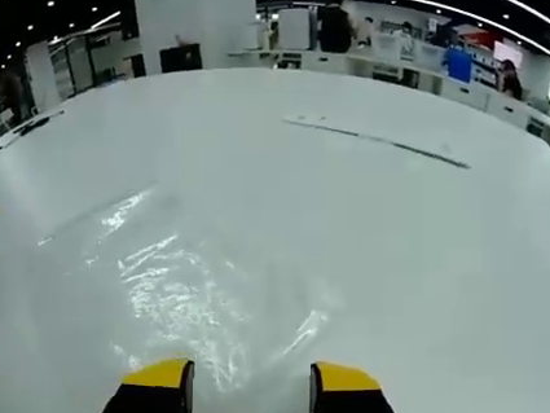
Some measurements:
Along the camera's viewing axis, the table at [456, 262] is 18.9 cm out.
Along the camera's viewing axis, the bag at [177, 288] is 17.4 cm out.
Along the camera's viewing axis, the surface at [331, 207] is 24.8 cm out.
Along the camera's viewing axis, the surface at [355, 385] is 7.6 cm out.
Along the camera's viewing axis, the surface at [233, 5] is 215.5 cm out.
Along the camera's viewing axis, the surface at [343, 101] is 57.2 cm out.
